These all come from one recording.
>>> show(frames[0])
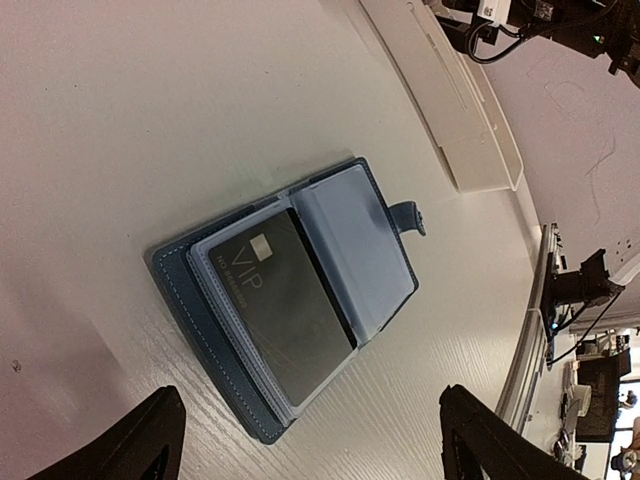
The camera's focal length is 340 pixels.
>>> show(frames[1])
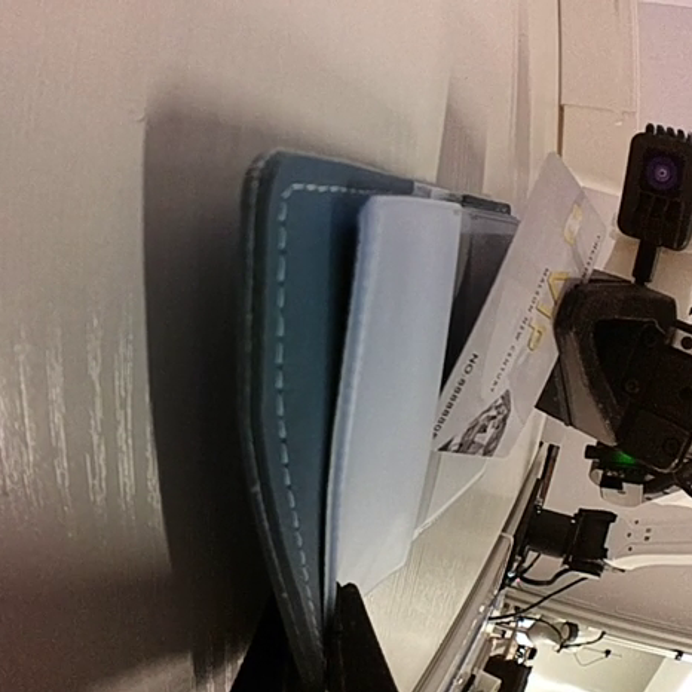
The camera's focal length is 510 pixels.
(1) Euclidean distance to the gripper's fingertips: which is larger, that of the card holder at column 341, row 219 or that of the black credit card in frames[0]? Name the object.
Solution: The card holder
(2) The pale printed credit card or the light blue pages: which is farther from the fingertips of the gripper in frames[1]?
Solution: The pale printed credit card
